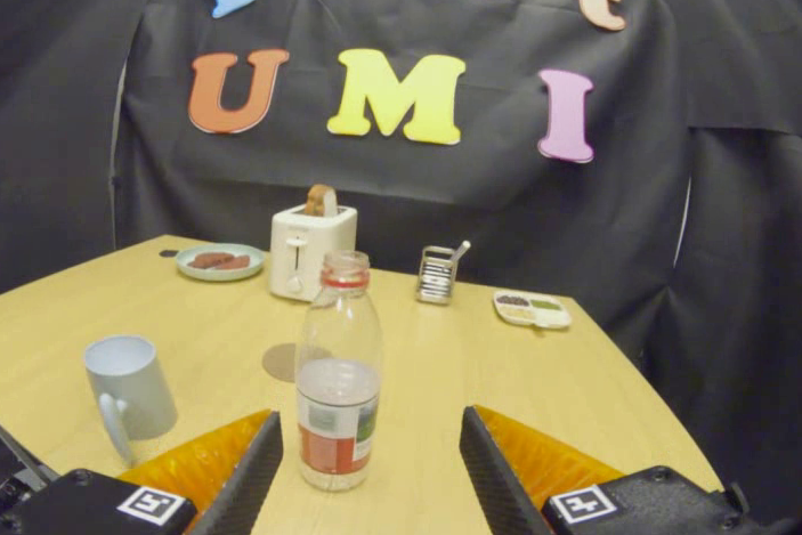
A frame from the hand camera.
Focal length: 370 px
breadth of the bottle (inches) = 2.1
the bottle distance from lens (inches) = 8.8
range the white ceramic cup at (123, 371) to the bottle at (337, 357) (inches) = 8.0
